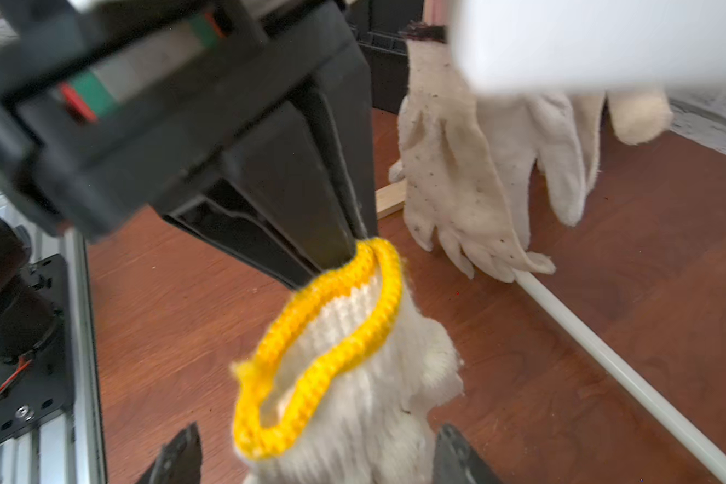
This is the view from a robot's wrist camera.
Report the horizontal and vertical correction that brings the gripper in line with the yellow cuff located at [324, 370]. Right by 0.001 m, up by 0.022 m.
